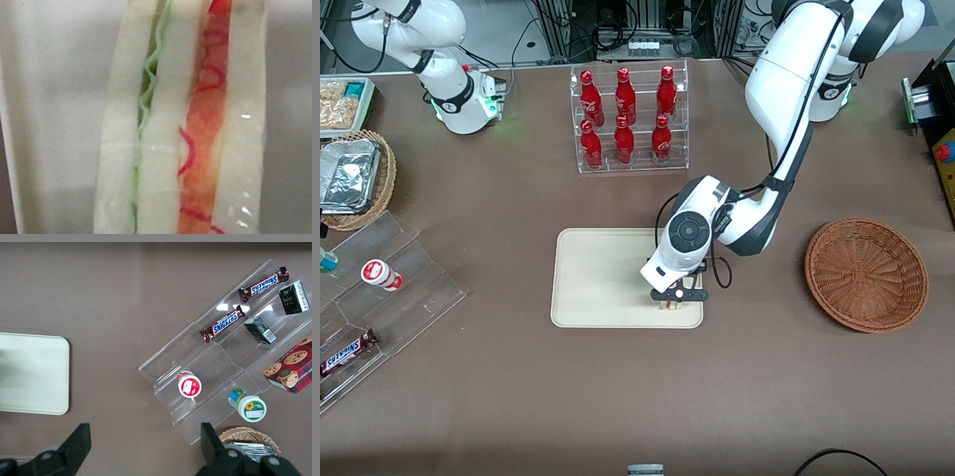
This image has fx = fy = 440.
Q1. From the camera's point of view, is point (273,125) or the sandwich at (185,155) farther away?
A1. point (273,125)

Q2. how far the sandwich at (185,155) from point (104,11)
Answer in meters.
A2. about 0.075 m

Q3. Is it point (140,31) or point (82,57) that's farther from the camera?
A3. point (82,57)

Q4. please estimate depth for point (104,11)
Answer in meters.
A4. about 0.176 m

